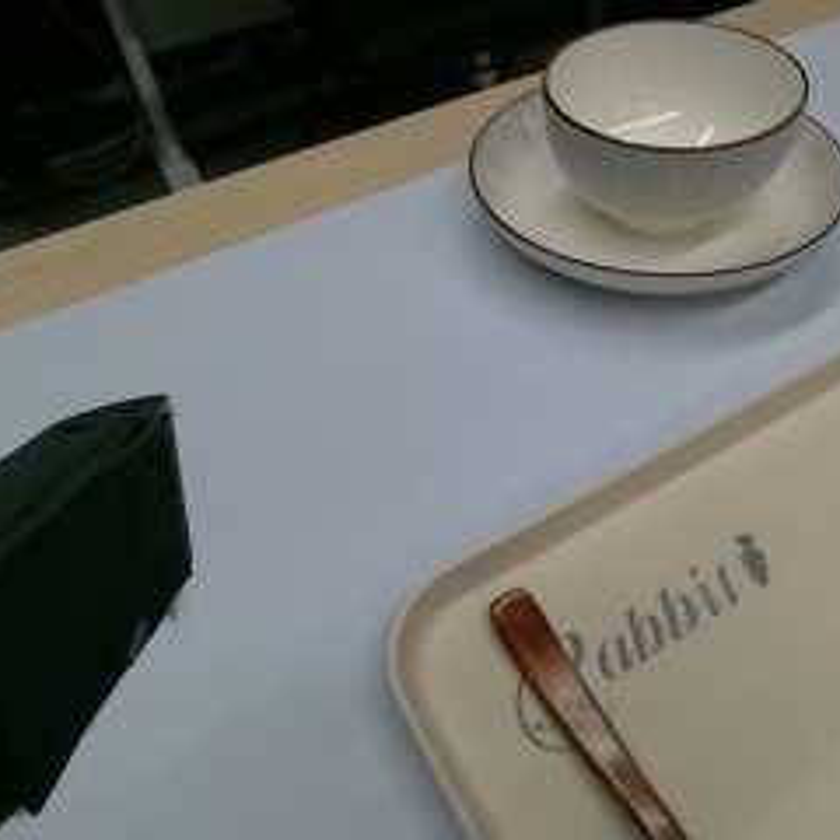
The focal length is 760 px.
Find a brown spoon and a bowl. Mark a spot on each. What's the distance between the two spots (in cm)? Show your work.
Brown spoon: at (523, 621), depth ≈ 24.1 cm
Bowl: at (677, 96), depth ≈ 37.2 cm
Offset in the image plane ≈ 23.6 cm
Depth offset = 37.2 - 24.1 = 13.1 cm
Straight-line distance = √(offset in the image plane² + depth offset²) = √(23.6² + 13.1²) = 27.0 cm
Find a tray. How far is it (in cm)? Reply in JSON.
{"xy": [831, 719], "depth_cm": 22.3}
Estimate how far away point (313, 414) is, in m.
0.311
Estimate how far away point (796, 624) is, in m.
0.242
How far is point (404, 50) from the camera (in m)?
1.086
